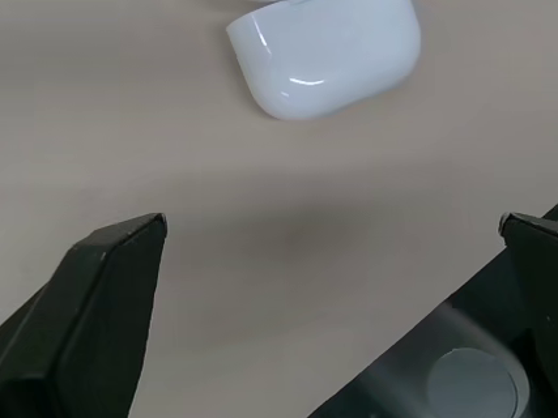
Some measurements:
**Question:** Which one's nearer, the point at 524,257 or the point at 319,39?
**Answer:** point at 524,257

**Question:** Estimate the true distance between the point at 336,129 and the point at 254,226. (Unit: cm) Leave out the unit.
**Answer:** 3.6

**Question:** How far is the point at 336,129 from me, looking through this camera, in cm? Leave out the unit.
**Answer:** 14.6

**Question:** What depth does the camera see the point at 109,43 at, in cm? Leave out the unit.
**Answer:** 12.8

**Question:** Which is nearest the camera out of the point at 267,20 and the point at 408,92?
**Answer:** point at 267,20

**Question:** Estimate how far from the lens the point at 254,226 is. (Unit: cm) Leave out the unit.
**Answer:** 13.9

